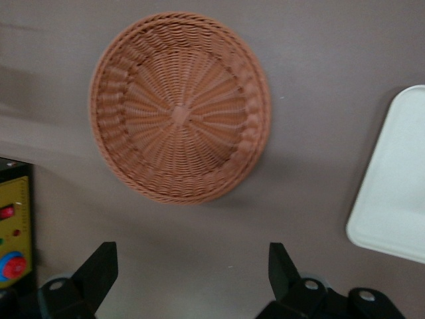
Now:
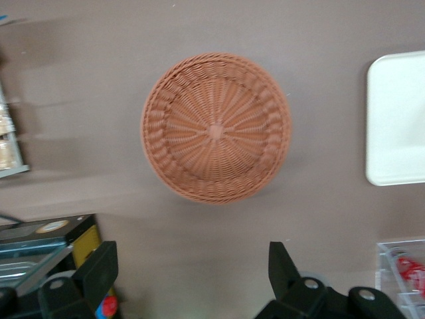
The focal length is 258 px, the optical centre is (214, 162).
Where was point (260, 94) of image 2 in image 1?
[245, 86]
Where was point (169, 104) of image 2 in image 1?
[136, 65]
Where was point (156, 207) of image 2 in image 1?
[97, 179]
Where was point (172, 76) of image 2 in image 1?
[142, 30]
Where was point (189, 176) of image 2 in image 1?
[138, 158]
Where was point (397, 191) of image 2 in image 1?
[378, 258]
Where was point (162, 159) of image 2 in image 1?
[109, 129]
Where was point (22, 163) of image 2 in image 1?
out of view
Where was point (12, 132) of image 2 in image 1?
out of view
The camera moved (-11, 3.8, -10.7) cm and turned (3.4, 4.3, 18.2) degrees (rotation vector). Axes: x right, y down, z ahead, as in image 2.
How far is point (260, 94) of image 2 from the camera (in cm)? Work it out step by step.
In image 1: (245, 86)
Lens distortion: small
With the camera's turn undone = (245, 86) rotated by (-3.4, -4.3, -18.2) degrees = (203, 100)
Parallax in x = 203 - 260 = -57 px
Pixels from centre = 203 - 214 = -11 px
Depth = (focal length · move right - pixels from centre · move ahead) / parallax = (258 · (-11) - (-11) · (-10.7)) / (-57) = (-2838 - 117.7) / (-57) = -2955.7 / (-57) = 51.9 cm
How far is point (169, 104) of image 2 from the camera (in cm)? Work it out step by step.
In image 1: (136, 65)
Lens distortion: small
With the camera's turn undone = (136, 65) rotated by (-3.4, -4.3, -18.2) degrees = (92, 112)
Parallax in x = 92 - 169 = -77 px
Pixels from centre = 92 - 214 = -122 px
Depth = (focal length · move right - pixels from centre · move ahead) / parallax = (258 · (-11) - (-122) · (-10.7)) / (-77) = (-2838 - 1305.4) / (-77) = -4143.4 / (-77) = 53.8 cm
